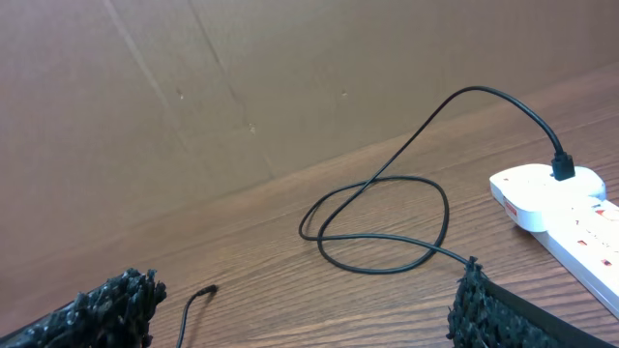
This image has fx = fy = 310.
the depth at the point at column 262, row 270?
About 41.5 centimetres
the depth at the point at column 375, row 319?
About 28.8 centimetres
the depth at the point at column 442, row 84?
About 57.1 centimetres
the depth at the point at column 375, row 249?
About 36.6 centimetres
the depth at the point at column 508, row 281?
About 26.9 centimetres
